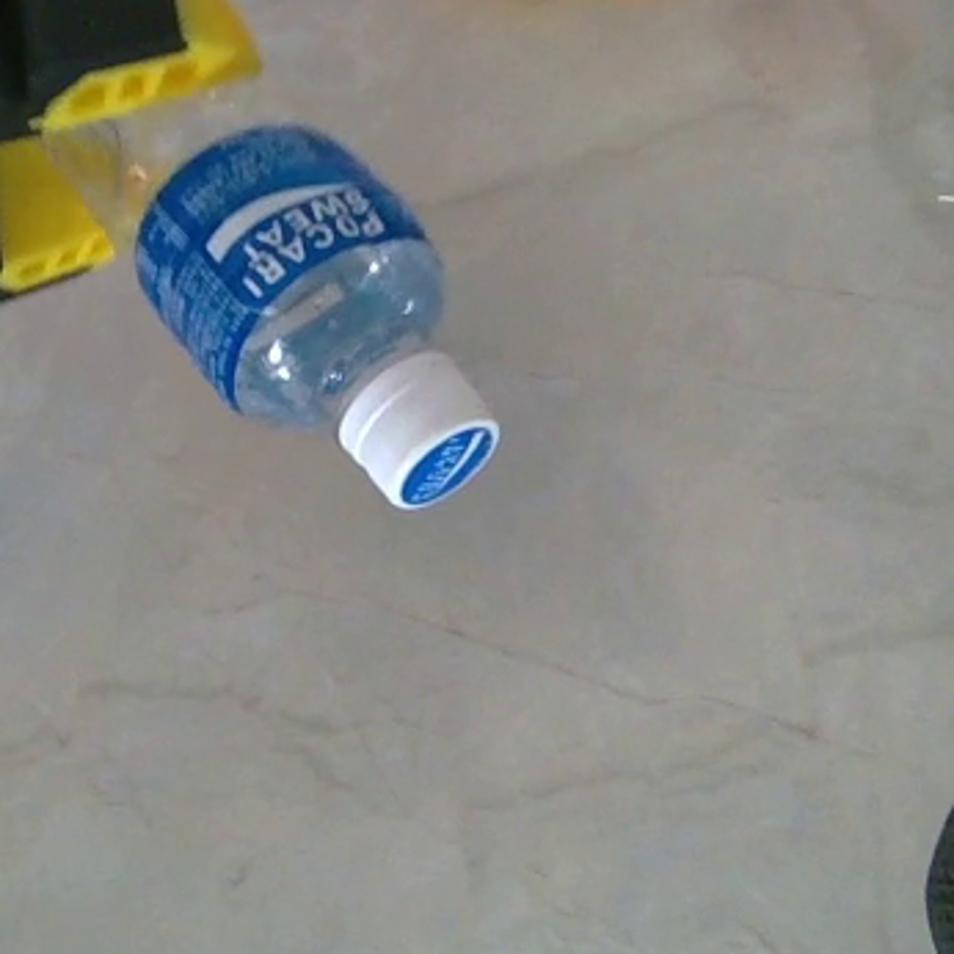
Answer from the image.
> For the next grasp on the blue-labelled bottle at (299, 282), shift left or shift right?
Left
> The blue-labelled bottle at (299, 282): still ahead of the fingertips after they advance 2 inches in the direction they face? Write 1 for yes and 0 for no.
1
